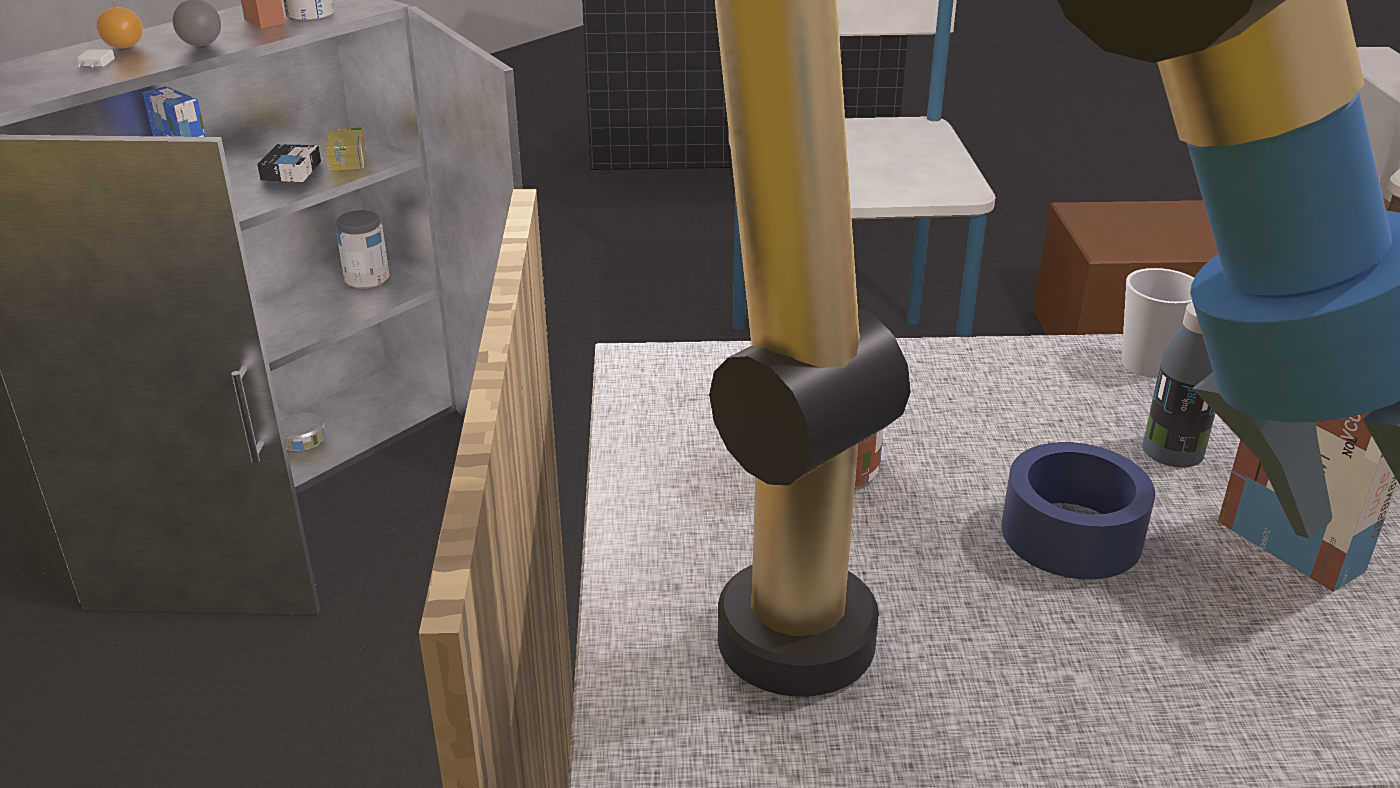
For this image, is the camera closer to point <696, 538> or not, when compared with the cup at pixel <1152, 316>?
[1] No [2] Yes
Answer: [2]
distance from camera to point <877, 125>?
[1] 4.784 m [2] 17.330 m [3] 9.105 m [4] 2.513 m
Answer: [4]
The bottle at pixel <1178, 403> from point <1239, 147>, distance?
[1] 0.295 m [2] 0.146 m [3] 0.598 m
Answer: [3]
how much deeper in the frame is the bottle at pixel <1178, 403> than point <1239, 147>
[1] 0.258 m [2] 0.560 m [3] 1.216 m
Answer: [2]
What's the camera's distance to point <421, 604>?
[1] 2.950 m [2] 2.021 m [3] 4.306 m
Answer: [2]
Estimate the real-world distance between the cup at pixel <1152, 316> and point <696, 538>.
[1] 1.480 m [2] 0.821 m [3] 2.670 m [4] 0.455 m
Answer: [4]
Please estimate how far point <786, 499> lies from point <785, 448>.
[1] 0.095 m [2] 0.053 m
Answer: [2]
Say whether point <785, 448> is located less than 0.3 m from the camera that shot this.
[1] No [2] Yes
Answer: [1]
